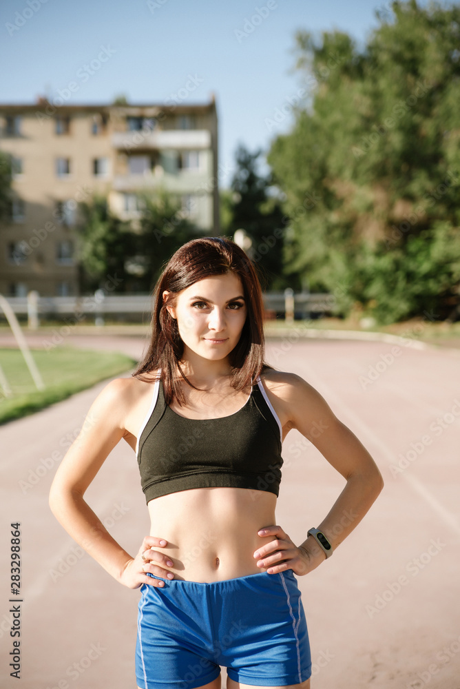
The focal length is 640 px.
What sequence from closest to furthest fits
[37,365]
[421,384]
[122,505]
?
[122,505] → [421,384] → [37,365]

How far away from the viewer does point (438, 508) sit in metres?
5.49

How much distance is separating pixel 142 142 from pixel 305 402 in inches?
1766

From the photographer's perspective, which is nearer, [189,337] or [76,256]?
[189,337]

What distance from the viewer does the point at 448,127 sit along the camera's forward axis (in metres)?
27.2

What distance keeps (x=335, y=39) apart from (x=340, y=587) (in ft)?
98.8

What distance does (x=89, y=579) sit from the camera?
4145 mm

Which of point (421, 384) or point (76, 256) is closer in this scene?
point (421, 384)

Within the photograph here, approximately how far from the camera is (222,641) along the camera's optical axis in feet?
5.39

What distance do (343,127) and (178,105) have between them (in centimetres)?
2021

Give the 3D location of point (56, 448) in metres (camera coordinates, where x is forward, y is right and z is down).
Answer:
(7.43, -2.00, 1.20)

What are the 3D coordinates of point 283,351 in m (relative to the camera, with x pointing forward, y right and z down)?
(19.44, 1.61, 0.22)

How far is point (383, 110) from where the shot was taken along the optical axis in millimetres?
27281

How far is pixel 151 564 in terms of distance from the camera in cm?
172

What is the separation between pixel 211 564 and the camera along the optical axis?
1.70 metres

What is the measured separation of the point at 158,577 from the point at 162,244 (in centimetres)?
3904

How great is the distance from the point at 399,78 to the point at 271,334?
39.8ft

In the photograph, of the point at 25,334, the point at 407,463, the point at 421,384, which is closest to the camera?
the point at 407,463

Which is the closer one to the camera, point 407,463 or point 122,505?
point 122,505

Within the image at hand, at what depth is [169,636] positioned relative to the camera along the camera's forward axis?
1.65m

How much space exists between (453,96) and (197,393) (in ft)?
93.3

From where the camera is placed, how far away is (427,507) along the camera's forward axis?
5.52 m

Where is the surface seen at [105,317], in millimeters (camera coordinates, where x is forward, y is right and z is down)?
(37688, -7314, -1592)
